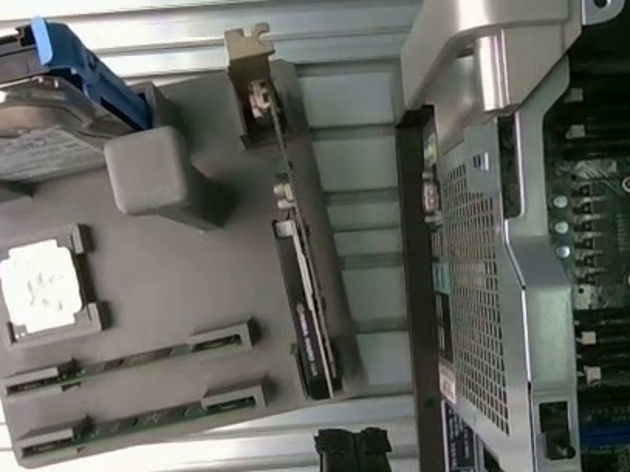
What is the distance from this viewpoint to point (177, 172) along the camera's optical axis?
0.230m

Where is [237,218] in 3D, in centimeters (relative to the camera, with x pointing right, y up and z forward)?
(-4.6, 1.0, 36.5)

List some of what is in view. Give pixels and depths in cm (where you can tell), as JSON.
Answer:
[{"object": "ram", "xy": [130, 358], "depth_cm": 35.6}, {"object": "case wall", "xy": [480, 197]}]

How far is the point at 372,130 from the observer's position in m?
0.375

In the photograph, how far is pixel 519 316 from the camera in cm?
20.7

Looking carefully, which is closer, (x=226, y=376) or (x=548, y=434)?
(x=548, y=434)

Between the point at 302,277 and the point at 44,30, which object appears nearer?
the point at 44,30

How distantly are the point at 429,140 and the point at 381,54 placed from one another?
0.072 meters

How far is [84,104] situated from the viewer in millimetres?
256

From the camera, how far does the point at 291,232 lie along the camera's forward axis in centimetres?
29.3

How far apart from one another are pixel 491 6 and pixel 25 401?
1.086 feet

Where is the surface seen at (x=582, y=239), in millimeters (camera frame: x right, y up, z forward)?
(156, -2, 352)

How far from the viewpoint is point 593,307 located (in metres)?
0.351

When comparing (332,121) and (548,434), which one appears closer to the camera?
(548,434)

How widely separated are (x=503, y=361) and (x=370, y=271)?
150 millimetres

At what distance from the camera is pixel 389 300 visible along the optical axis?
1.215 feet

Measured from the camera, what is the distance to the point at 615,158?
35.4 centimetres

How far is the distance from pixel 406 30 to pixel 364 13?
28 mm
